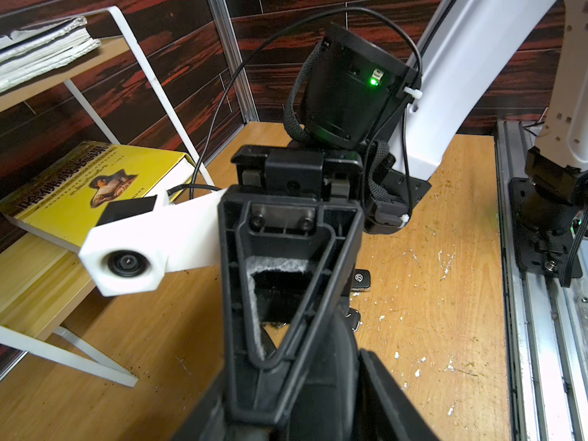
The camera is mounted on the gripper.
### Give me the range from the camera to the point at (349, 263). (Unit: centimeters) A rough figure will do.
about 10 cm

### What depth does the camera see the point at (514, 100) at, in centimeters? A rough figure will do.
about 55 cm

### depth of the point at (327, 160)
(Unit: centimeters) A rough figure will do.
about 12 cm

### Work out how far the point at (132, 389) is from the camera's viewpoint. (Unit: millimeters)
about 364 mm

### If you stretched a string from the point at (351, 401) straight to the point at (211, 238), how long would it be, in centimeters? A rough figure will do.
about 10 cm

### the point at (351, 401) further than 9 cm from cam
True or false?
false

